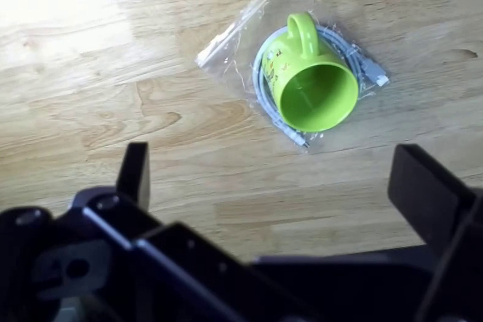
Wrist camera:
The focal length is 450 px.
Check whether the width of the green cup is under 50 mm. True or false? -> False
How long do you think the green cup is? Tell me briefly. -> Taking its longest dimension, the green cup measures about 118 mm.
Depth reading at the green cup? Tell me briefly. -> The green cup sits 557 mm from the camera.
